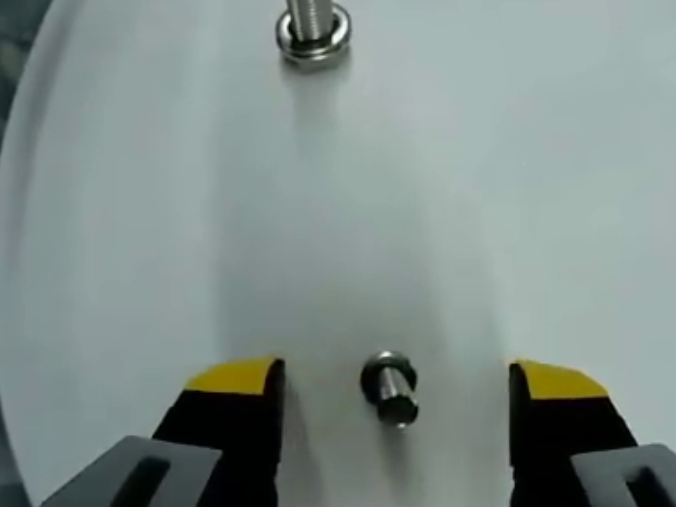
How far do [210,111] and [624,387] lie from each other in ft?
0.763

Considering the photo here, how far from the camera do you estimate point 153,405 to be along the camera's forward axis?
0.474ft

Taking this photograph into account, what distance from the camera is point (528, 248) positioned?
144 mm

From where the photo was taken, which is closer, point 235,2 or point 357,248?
point 357,248

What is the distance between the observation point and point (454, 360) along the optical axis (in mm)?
139

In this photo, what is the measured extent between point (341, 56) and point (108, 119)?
0.430 ft

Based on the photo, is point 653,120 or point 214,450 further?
point 653,120

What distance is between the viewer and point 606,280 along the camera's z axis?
13.8 centimetres

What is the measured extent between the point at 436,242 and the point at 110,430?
0.174m

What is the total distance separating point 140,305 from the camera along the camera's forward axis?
15.2 cm

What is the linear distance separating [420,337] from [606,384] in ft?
0.294

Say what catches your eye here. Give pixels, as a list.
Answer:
- small upright bolt (390, 386)

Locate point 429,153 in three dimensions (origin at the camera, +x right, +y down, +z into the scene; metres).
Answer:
(0.039, -0.042, 0.155)

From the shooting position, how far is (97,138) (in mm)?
170

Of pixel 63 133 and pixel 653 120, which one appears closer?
pixel 653 120

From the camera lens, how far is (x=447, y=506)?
0.421ft

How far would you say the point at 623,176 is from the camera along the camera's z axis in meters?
0.146

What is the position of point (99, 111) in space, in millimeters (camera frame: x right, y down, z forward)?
(-137, -73, 173)
